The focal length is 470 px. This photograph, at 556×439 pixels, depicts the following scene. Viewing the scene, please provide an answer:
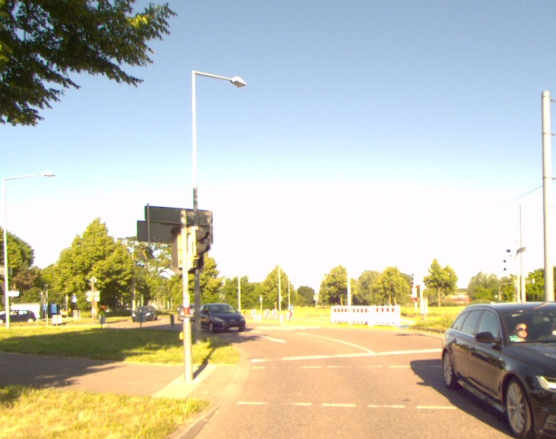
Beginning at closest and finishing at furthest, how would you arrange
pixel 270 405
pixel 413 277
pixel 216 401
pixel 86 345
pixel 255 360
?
pixel 270 405 → pixel 216 401 → pixel 255 360 → pixel 86 345 → pixel 413 277

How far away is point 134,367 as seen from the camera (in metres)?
13.0

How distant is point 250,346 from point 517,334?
1138 cm

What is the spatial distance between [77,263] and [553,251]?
178 feet

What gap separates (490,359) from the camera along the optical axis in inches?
220

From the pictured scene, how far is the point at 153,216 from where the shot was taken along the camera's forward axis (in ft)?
55.3

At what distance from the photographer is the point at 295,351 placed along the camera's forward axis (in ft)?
48.9

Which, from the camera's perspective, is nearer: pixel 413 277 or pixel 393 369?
pixel 393 369

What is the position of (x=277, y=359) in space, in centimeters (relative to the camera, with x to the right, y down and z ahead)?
(5, 404, 1333)

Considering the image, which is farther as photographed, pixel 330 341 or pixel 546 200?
pixel 330 341

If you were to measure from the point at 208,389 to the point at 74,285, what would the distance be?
174ft

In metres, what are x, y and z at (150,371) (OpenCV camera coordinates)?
(-3.13, 3.86, 12.08)

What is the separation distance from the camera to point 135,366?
13.0m

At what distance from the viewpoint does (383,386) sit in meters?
8.39

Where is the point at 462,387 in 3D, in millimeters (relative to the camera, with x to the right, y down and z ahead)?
(2919, 2604, 6780)

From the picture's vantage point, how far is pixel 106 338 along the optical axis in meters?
21.6

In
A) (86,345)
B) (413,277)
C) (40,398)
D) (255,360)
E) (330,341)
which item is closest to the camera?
(40,398)

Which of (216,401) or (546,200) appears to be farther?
(546,200)

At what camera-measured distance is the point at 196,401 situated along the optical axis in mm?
8077

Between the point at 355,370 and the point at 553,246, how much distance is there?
989 cm

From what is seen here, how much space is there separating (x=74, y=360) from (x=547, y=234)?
16.1 meters

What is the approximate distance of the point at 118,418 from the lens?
6745mm

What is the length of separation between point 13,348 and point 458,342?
56.4 ft
